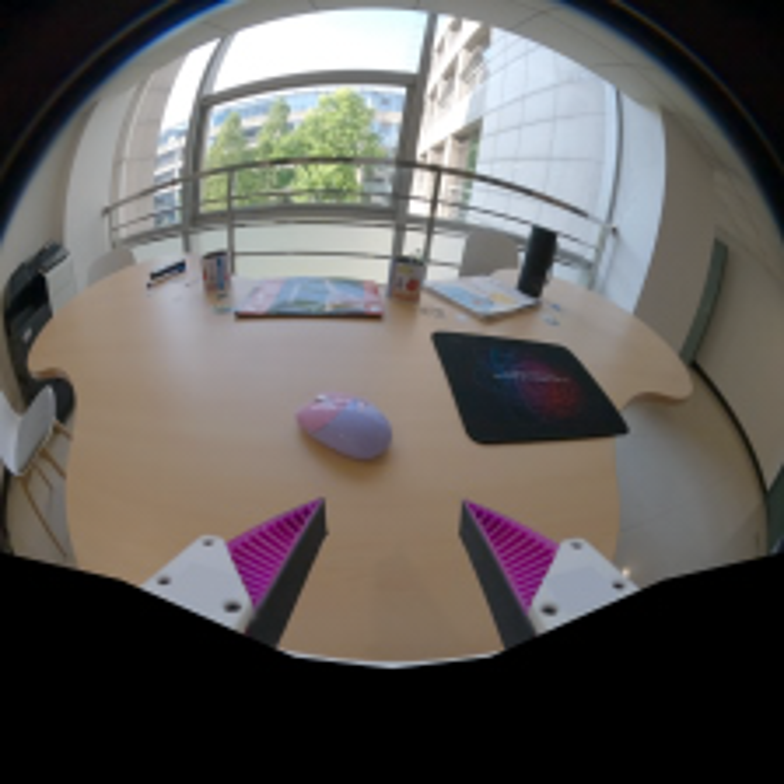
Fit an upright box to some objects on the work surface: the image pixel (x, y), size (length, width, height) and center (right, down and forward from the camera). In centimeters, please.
- pink computer mouse: [348, 425]; [9.4, 4.5, 3.9]; [-4.8, 3.6, 29.9] cm

